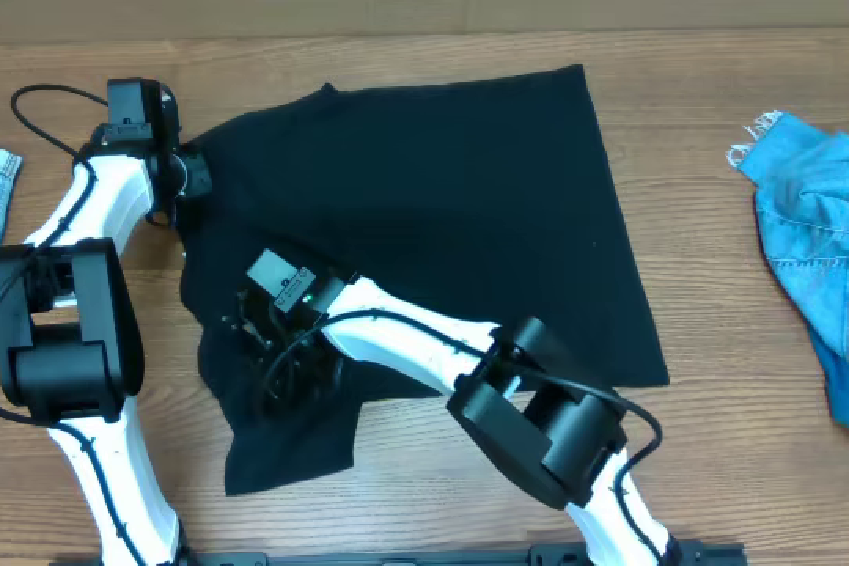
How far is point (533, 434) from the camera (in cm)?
49.8
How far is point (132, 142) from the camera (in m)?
0.718
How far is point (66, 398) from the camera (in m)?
0.543
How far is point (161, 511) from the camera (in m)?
0.672
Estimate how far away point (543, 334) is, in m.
0.507
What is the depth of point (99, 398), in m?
0.543
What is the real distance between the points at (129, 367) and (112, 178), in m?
0.194
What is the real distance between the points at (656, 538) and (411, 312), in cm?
31.1
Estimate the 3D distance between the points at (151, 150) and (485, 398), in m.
0.429
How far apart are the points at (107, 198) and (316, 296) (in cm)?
20.2
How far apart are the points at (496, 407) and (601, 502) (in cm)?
13.9
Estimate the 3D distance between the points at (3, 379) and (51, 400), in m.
0.036
